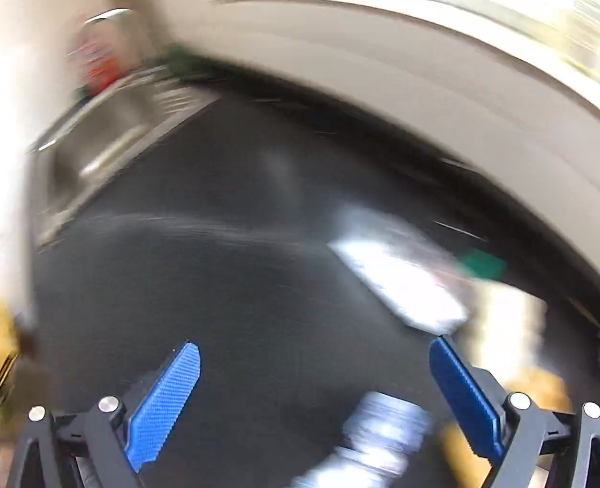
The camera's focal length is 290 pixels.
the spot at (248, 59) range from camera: 18 inches
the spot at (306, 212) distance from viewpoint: 12 inches
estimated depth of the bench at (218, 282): 11 inches
